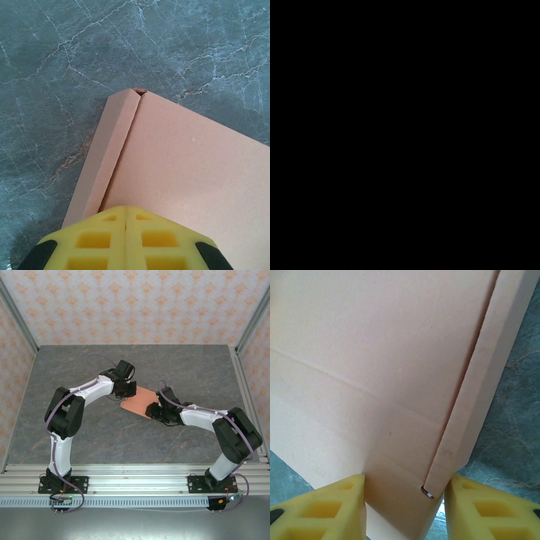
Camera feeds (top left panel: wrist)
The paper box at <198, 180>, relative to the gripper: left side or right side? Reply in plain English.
The paper box at <198, 180> lies to the gripper's right.
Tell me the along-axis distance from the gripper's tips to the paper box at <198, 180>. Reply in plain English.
Counting only the direction the gripper points, the paper box at <198, 180> is ahead of the jaw tips by 15 millimeters.
